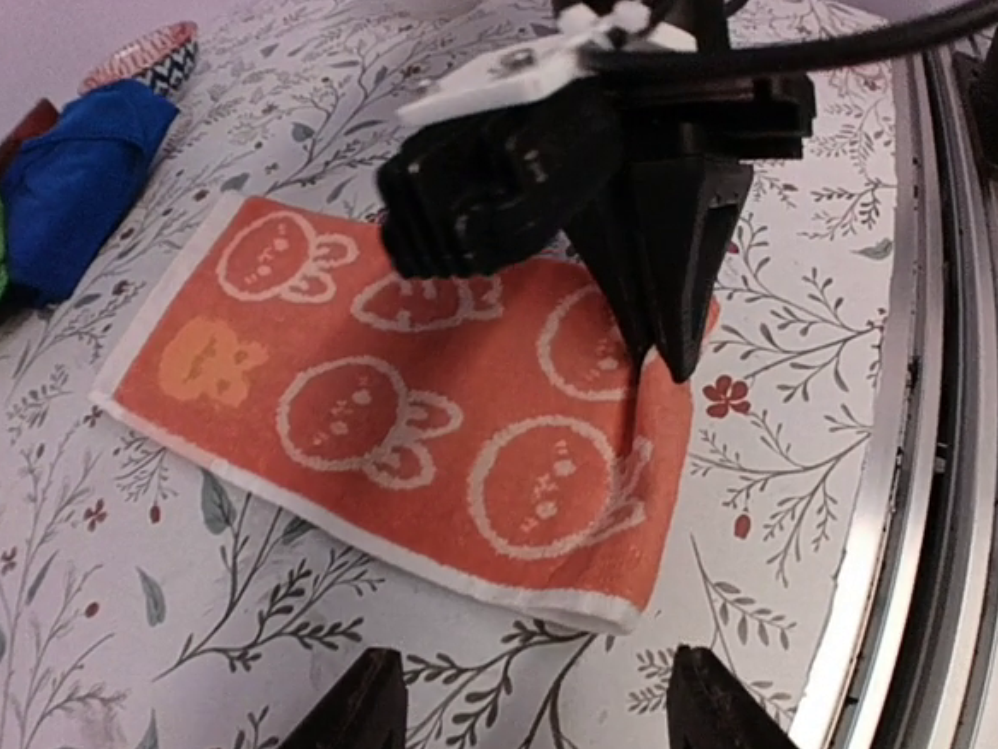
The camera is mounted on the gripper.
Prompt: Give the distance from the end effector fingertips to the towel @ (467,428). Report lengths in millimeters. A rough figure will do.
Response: Roughly 109 mm

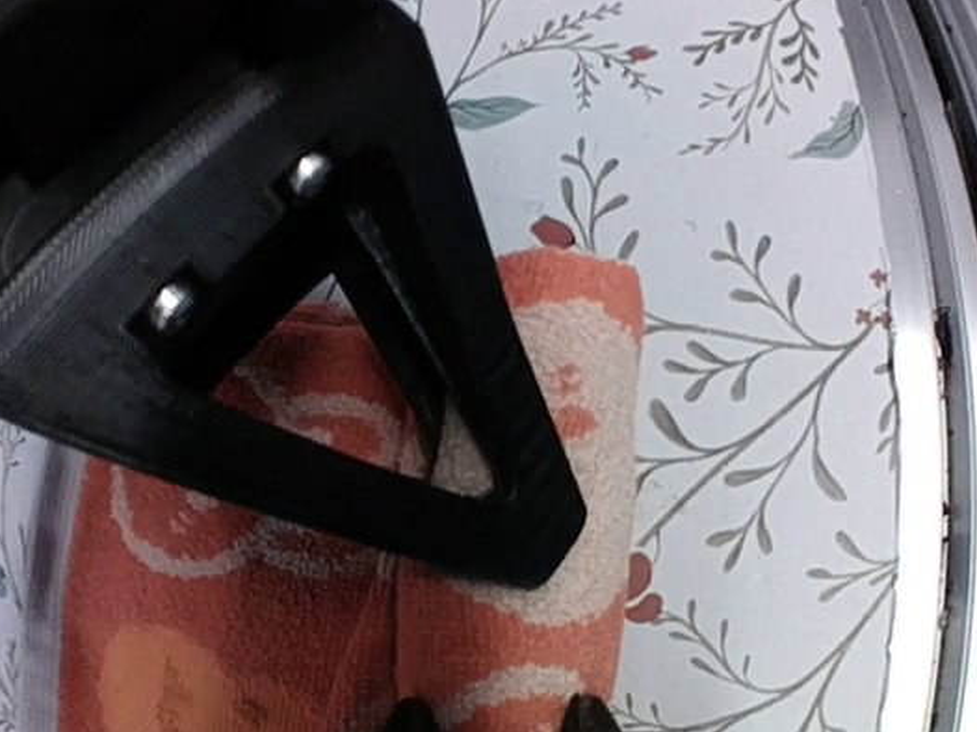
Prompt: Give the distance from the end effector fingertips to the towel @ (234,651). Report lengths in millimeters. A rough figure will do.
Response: Roughly 59 mm

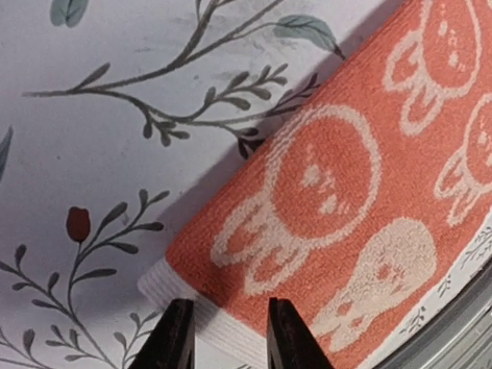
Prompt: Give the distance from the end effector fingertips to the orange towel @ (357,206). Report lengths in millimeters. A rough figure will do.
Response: Roughly 57 mm

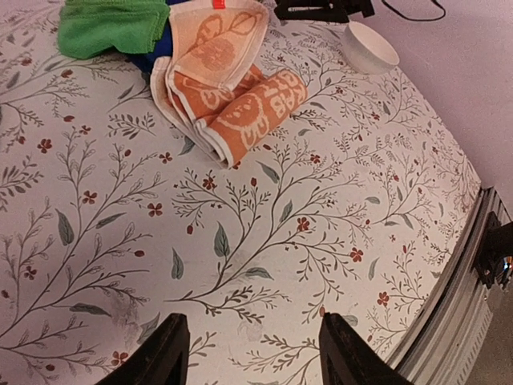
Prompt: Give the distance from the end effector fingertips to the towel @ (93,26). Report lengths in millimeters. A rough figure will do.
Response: Roughly 324 mm

